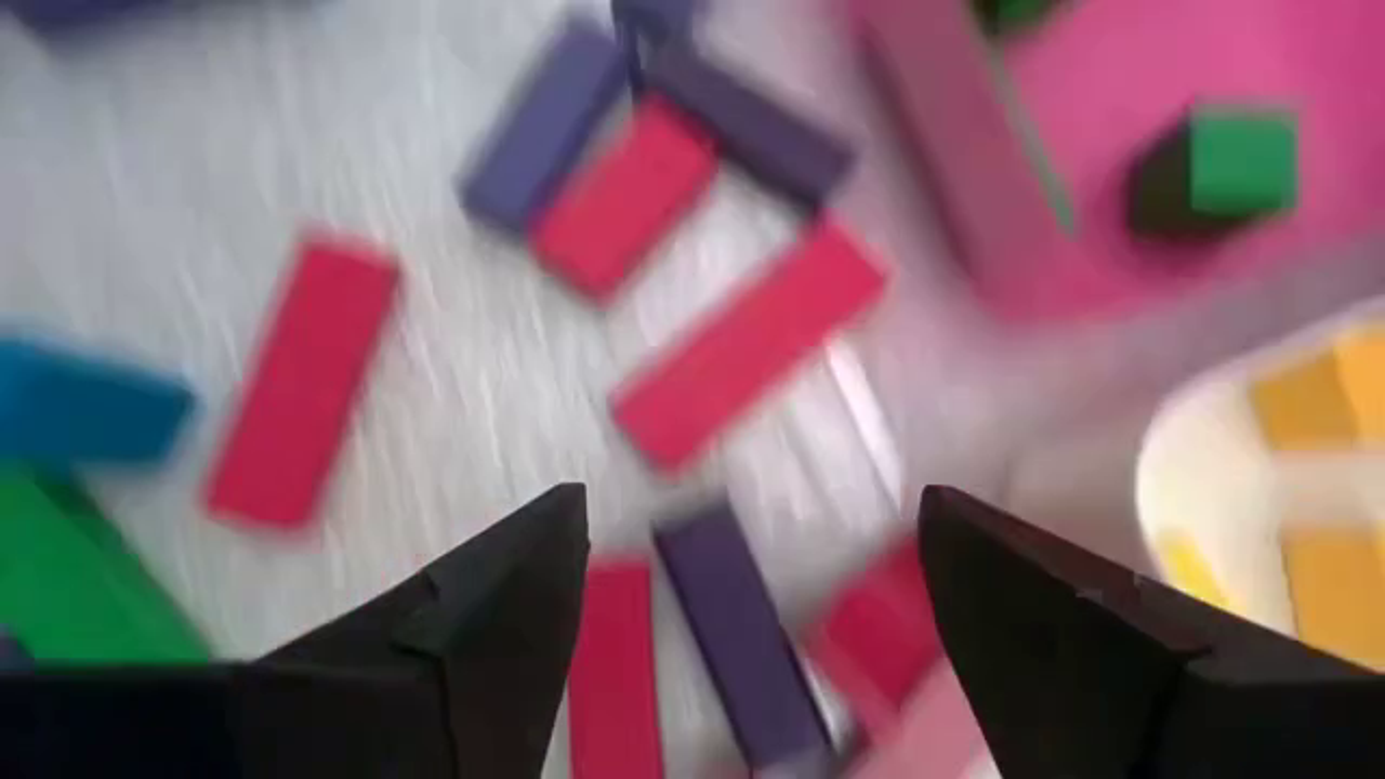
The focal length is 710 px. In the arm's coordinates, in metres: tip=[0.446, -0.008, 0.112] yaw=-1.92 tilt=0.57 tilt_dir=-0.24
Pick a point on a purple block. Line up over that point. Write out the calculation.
Purple block: pixel (704, 550)
Where the gripper would land: (750, 523)
Error right in the image ≈ -0.013 m
Error up in the image ≈ -0.008 m
Image right, in the arm's axes = (cos(yaw), sin(yaw)) = (cos(-1.92), sin(-1.92)) = (-0.342, -0.940)
Image up, in the arm's axes = (-sin(yaw), cos(yaw)) = (0.940, -0.342)
Move = error right · image right + error up · image up = -0.013 · (-0.342, -0.940) + (-0.008) · (0.940, -0.342) = (-0.003, 0.015) m
Target = tip + move = (0.446, -0.008) + (-0.003, 0.015) = (0.443, 0.007) m
Length of the move = √((-0.003)² + 0.015²) = 0.015 m
Lined up before moving (within 0.02 m)? 0.015 < 0.02, so yes
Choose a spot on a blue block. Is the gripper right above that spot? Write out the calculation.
Blue block: pixel (94, 412)
Where the gripper would land: (750, 523)
Error right in the image ≈ -0.177 m
Error up in the image ≈ 0.028 m
Image right, in the arm's axes = (cos(yaw), sin(yaw)) = (cos(-1.92), sin(-1.92)) = (-0.342, -0.940)
Image up, in the arm's axes = (-sin(yaw), cos(yaw)) = (0.940, -0.342)
Move = error right · image right + error up · image up = -0.177 · (-0.342, -0.940) + 0.028 · (0.940, -0.342) = (0.087, 0.157) m
Target = tip + move = (0.446, -0.008) + (0.087, 0.157) = (0.533, 0.149) m
Length of the move = √(0.087² + 0.157²) = 0.179 m
Lined up (within 0.02 m)? 0.179 ≥ 0.02, so no
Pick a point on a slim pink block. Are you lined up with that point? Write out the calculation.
Slim pink block: pixel (275, 461)
Where the gripper would land: (750, 523)
Error right in the image ≈ -0.139 m
Error up in the image ≈ 0.017 m
Image right, in the arm's axes = (cos(yaw), sin(yaw)) = (cos(-1.92), sin(-1.92)) = (-0.342, -0.940)
Image up, in the arm's axes = (-sin(yaw), cos(yaw)) = (0.940, -0.342)
Move = error right · image right + error up · image up = -0.139 · (-0.342, -0.940) + 0.017 · (0.940, -0.342) = (0.064, 0.125) m
Target = tip + move = (0.446, -0.008) + (0.064, 0.125) = (0.510, 0.117) m
Length of the move = √(0.064² + 0.125²) = 0.140 m
Lined up (within 0.02 m)? 0.140 ≥ 0.02, so no
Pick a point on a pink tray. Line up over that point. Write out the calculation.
Pink tray: pixel (1122, 61)
Where the gripper would land: (750, 523)
Error right in the image ≈ 0.129 m
Error up in the image ≈ 0.152 m
Image right, in the arm's axes = (cos(yaw), sin(yaw)) = (cos(-1.92), sin(-1.92)) = (-0.342, -0.940)
Image up, in the arm's axes = (-sin(yaw), cos(yaw)) = (0.940, -0.342)
Move = error right · image right + error up · image up = 0.129 · (-0.342, -0.940) + 0.152 · (0.940, -0.342) = (0.099, -0.173) m
Target = tip + move = (0.446, -0.008) + (0.099, -0.173) = (0.545, -0.181) m
Length of the move = √(0.099² + (-0.173)²) = 0.199 m
Lined up before moving (within 0.02 m)? 0.199 ≥ 0.02, so no
